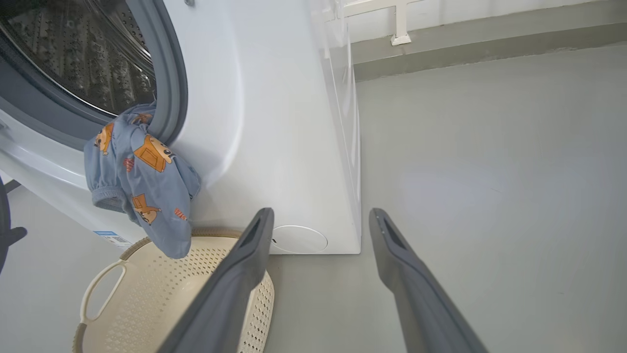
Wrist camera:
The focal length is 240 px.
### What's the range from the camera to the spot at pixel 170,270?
I'd estimate 0.491 m.

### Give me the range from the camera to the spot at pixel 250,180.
Roughly 0.323 m.

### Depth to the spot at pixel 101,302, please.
About 0.393 m from the camera.

